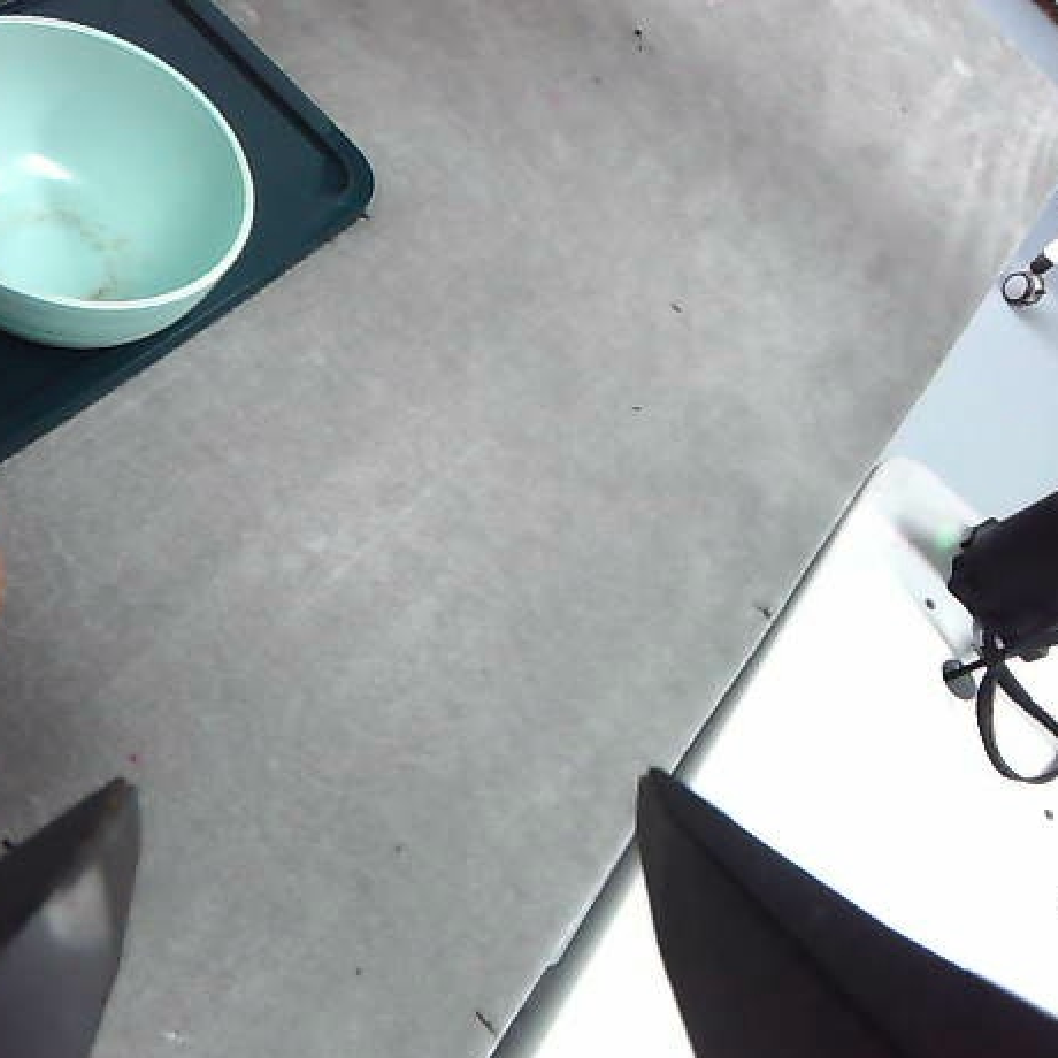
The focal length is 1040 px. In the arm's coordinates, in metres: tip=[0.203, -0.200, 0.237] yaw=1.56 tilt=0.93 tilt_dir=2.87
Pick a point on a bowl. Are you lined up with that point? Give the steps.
Bowl: at (60, 175)
Where the gripper would land if it went straight down: (152, 1016)
Offset right in the image ≈ -0.071 m
Offset up in the image ≈ 0.287 m
Image right, in the arm's axes = (cos(yaw), sin(yaw)) = (cos(1.56), sin(1.56)) = (0.011, 1.000)
Image up, in the arm's axes = (-sin(yaw), cos(yaw)) = (-1.000, 0.011)
Move = offset right × image right + offset up × image up = -0.071 × (0.011, 1.000) + 0.287 × (-1.000, 0.011) = (-0.288, -0.068) m
Goal = tip + move = (0.203, -0.200) + (-0.288, -0.068) = (-0.085, -0.268) m
Length of the move = √((-0.288)² + (-0.068)²) = 0.296 m
Lined up (within 0.02 m)? 0.296 ≥ 0.02, so no
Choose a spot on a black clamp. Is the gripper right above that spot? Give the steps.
Black clamp: at (1033, 589)
Where the gripper would land if it went straight down: (152, 1016)
Offset right in the image ≈ 0.364 m
Offset up in the image ≈ 0.185 m
Image right, in the arm's axes = (cos(yaw), sin(yaw)) = (cos(1.56), sin(1.56)) = (0.011, 1.000)
Image up, in the arm's axes = (-sin(yaw), cos(yaw)) = (-1.000, 0.011)
Move = offset right × image right + offset up × image up = 0.364 × (0.011, 1.000) + 0.185 × (-1.000, 0.011) = (-0.181, 0.366) m
Goal = tip + move = (0.203, -0.200) + (-0.181, 0.366) = (0.022, 0.166) m
Length of the move = √((-0.181)² + 0.366²) = 0.408 m
Lined up (within 0.02 m)? 0.408 ≥ 0.02, so no
